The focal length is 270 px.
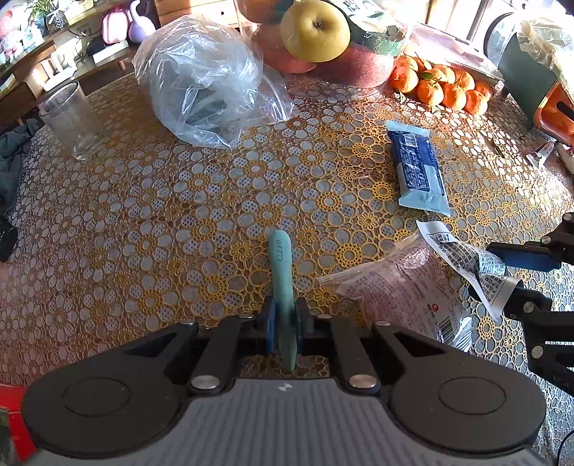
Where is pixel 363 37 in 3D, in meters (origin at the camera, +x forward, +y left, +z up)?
(0.200, -0.078, 0.198)

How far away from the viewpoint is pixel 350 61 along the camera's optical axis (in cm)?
22.7

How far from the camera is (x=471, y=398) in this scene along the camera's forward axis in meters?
0.044

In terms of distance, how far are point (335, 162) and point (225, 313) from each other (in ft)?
0.497

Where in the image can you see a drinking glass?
(70, 118)

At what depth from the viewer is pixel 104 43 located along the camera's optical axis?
884 mm

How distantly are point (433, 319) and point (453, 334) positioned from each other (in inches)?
0.77

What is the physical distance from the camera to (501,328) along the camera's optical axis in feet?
0.527

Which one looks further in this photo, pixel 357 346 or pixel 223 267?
pixel 223 267

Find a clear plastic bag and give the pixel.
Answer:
[205, 79]

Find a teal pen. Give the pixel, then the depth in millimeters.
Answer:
[282, 265], 155 millimeters

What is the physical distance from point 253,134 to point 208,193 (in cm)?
7.3

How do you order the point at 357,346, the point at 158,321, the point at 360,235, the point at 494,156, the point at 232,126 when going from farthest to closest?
the point at 494,156, the point at 232,126, the point at 360,235, the point at 158,321, the point at 357,346

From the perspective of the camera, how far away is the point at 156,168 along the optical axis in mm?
221

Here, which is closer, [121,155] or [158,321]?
[158,321]

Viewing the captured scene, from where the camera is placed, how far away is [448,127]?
0.252 meters

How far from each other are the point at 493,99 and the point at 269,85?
38.1 centimetres

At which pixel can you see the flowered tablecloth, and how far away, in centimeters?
[179, 215], 20.1 centimeters

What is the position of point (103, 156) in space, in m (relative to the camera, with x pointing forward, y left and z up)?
(0.231, 0.193, 0.089)

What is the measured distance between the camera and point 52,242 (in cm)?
19.0

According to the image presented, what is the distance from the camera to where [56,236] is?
19.3cm
